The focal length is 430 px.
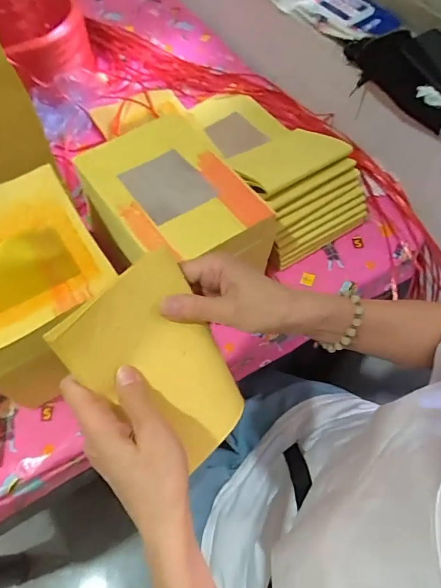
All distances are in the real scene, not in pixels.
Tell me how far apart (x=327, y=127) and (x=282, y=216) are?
0.267 metres

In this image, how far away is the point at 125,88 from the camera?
832mm

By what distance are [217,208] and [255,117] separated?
34.9 cm

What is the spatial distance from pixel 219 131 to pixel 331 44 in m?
0.224

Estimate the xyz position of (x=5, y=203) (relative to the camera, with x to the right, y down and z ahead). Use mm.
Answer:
(-250, -106, 507)

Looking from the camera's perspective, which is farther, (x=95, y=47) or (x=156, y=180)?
(x=95, y=47)

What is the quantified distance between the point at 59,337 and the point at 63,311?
5.12 inches

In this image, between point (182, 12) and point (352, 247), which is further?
point (182, 12)

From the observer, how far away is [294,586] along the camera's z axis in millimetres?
312

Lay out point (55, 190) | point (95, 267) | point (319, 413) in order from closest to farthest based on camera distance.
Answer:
point (95, 267) < point (55, 190) < point (319, 413)

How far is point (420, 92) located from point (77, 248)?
500mm

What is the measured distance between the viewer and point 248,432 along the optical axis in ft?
2.252

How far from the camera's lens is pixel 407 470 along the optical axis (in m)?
0.262

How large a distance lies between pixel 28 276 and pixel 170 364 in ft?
0.743

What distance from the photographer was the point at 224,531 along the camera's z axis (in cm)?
58.0

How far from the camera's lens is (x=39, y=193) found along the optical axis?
51.6cm

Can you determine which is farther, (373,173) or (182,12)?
(182,12)

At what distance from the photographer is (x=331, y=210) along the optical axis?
615 mm

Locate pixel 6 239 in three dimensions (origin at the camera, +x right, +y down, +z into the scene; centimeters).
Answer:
(-24.8, -6.3, 50.3)

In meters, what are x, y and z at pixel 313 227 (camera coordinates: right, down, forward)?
(0.131, -0.094, 0.611)

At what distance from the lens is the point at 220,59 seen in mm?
876

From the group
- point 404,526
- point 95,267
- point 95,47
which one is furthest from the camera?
point 95,47

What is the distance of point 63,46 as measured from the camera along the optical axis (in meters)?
0.745
